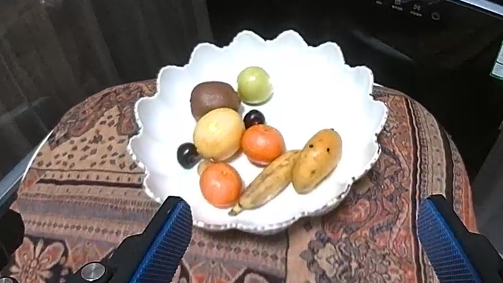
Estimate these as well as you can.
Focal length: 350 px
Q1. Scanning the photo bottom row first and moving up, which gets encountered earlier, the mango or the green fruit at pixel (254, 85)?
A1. the mango

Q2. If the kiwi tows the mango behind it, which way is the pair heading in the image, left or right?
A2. left

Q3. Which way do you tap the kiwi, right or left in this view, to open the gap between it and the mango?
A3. left

